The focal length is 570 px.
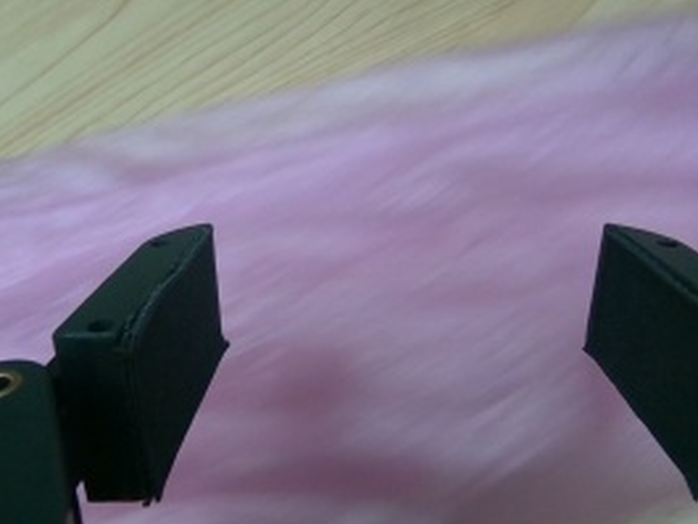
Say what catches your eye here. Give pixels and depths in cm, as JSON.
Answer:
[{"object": "pink plastic bag", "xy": [435, 177], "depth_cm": 14.7}]

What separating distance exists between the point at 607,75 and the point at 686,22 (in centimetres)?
3.1

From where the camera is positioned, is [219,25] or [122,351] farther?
[219,25]

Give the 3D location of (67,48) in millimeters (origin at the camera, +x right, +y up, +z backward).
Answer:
(-92, 70, -187)

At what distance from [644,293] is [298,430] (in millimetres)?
75

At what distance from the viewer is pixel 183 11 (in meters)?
0.187

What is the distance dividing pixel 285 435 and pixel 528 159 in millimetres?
90

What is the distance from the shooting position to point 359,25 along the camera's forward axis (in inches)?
6.87

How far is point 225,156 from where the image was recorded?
0.521 ft

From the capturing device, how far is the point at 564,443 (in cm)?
11.6

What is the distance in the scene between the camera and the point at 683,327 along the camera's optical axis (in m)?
0.079

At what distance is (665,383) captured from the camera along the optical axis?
83 mm

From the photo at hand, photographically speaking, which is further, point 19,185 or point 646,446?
point 19,185

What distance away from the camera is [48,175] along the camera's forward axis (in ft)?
0.538

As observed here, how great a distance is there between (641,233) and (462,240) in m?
0.049

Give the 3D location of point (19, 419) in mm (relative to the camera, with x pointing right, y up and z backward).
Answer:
(-35, -17, -62)

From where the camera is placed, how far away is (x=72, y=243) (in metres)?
0.153

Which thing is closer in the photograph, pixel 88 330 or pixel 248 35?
pixel 88 330
